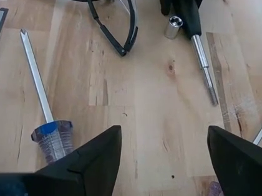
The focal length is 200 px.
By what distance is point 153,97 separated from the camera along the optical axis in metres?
0.200

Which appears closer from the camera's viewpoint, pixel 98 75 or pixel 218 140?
pixel 218 140

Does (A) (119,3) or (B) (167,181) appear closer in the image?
(B) (167,181)

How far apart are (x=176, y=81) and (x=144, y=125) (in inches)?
2.36

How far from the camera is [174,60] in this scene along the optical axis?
8.66 inches

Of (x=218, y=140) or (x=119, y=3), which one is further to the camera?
(x=119, y=3)

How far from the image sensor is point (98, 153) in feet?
0.232

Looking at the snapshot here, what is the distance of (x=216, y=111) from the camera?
20.2cm

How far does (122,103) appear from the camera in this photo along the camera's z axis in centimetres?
19.4

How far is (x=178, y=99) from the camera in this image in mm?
202

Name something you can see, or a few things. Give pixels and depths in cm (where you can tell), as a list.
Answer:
- clear-handled screwdriver (52, 137)
- silver shaft (205, 63): 21.7 cm

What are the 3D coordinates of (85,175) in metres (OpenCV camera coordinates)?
(-0.013, 0.022, 0.059)

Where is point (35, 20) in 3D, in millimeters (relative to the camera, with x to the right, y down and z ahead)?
(-99, -82, 218)

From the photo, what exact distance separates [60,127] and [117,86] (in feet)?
0.226

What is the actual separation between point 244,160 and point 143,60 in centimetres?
16.0

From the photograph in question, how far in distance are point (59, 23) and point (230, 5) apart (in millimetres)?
224

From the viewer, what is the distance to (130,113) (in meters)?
0.191

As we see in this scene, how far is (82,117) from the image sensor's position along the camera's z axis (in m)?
0.184
